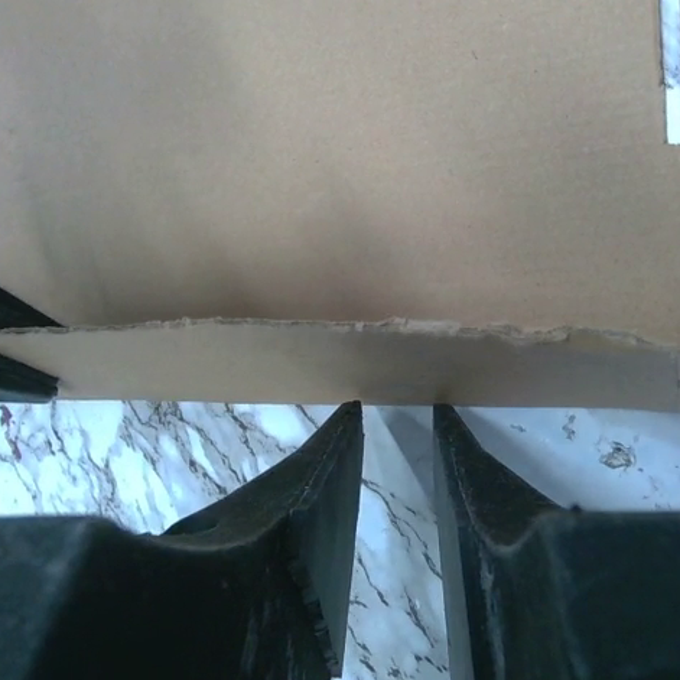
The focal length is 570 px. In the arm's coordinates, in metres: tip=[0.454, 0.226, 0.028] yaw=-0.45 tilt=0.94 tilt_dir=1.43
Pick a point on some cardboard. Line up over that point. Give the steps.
Cardboard: at (316, 168)
Spot straight below the gripper: (412, 411)
Error right in the picture: about -0.029 m
Error up in the picture: about 0.072 m
Picture right, in the arm's axes = (cos(yaw), sin(yaw)) = (cos(-0.45), sin(-0.45)) = (0.900, -0.435)
Picture up, in the arm's axes = (-sin(yaw), cos(yaw)) = (0.435, 0.900)
Move = error right * picture right + error up * picture up = -0.029 * (0.900, -0.435) + 0.072 * (0.435, 0.900) = (0.005, 0.077) m
Goal = tip + move = (0.454, 0.226) + (0.005, 0.077) = (0.459, 0.303) m
Length of the move = sqrt(0.005^2 + 0.077^2) = 0.077 m
Already lined up (within 0.02 m)? 0.077 >= 0.02, so no
